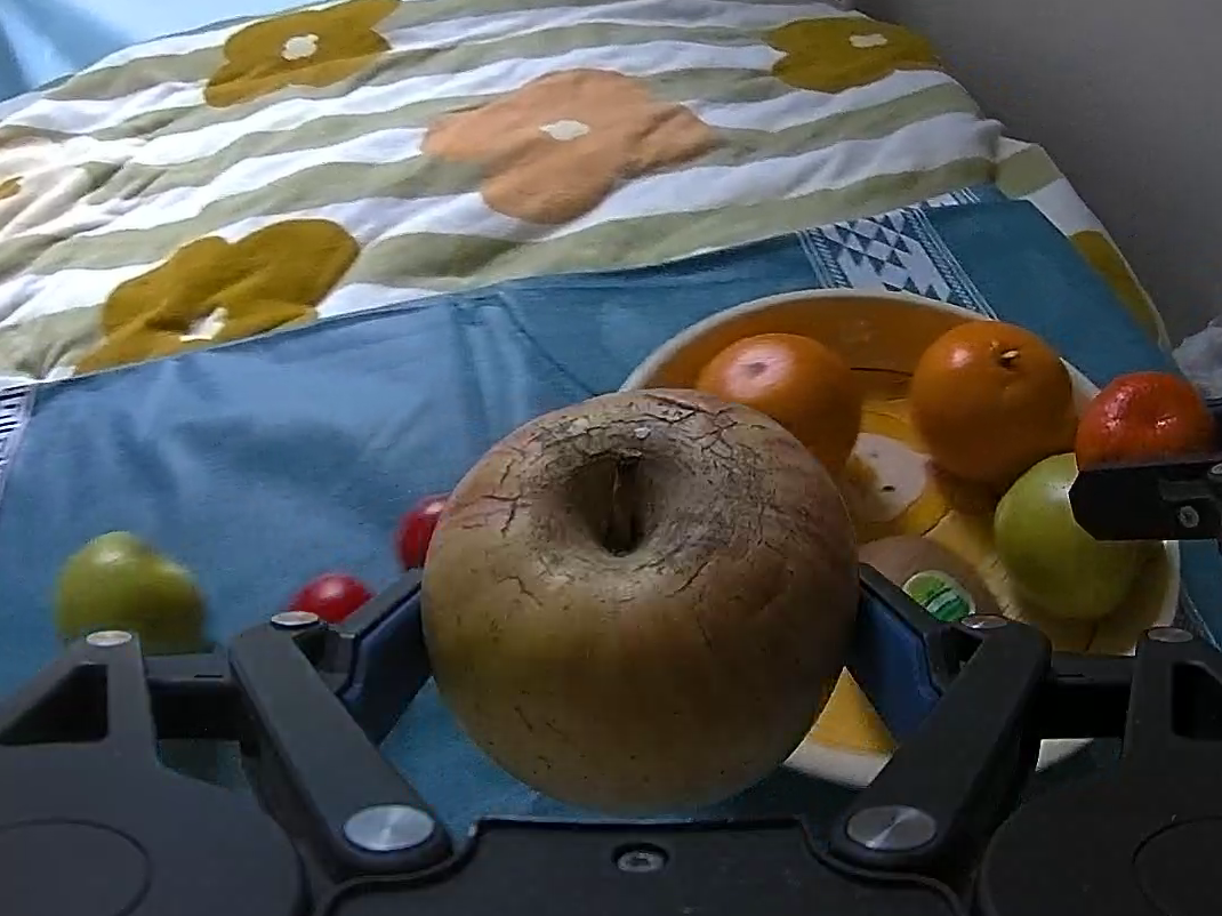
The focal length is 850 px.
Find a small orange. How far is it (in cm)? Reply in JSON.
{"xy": [792, 378], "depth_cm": 27.8}
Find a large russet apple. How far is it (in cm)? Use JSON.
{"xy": [640, 585], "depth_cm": 11.0}
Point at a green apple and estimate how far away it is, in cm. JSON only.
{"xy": [1070, 575], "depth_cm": 23.2}
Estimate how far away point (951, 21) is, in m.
1.134
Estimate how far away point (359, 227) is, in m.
0.748
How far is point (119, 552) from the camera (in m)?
0.233
